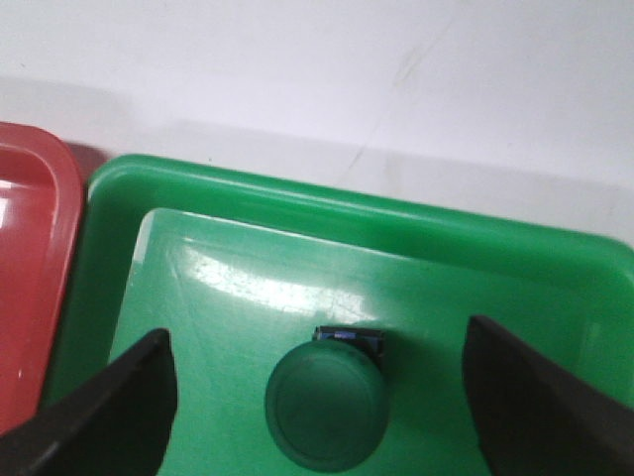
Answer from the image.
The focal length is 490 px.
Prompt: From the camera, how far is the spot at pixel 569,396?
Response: Roughly 0.078 m

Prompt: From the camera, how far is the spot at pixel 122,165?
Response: Roughly 0.225 m

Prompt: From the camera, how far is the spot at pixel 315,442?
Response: Roughly 0.146 m

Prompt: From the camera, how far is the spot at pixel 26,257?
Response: Roughly 0.257 m

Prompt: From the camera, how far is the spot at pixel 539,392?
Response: Roughly 0.081 m

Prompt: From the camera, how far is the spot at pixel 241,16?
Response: Roughly 0.254 m

